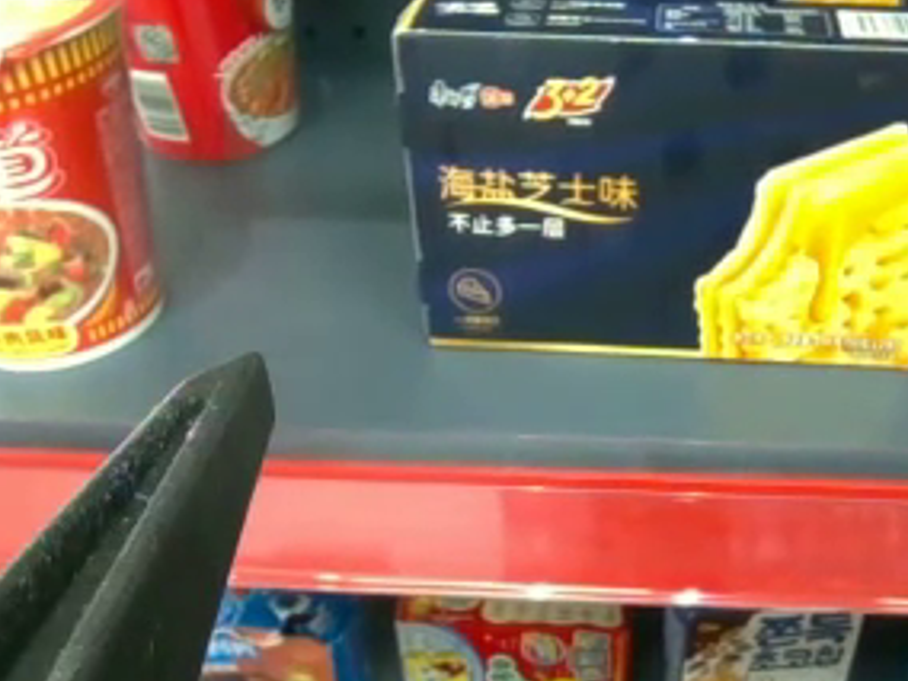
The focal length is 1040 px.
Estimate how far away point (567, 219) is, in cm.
28.4
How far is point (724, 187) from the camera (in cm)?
27.4
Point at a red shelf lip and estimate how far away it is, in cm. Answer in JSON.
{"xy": [372, 525], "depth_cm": 28.1}
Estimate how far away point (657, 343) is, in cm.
30.4
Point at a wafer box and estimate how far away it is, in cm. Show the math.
Location: (692, 158)
Edge pixels: (676, 357), (694, 3)
Size in the image = sqrt((694 - 676)**2 + (357 - 3)**2) = 354 px
True size ~ 9.5 cm
Depth = focal length * true size / size in the image = 1040 * 9.5 / 354 = 27.9 cm
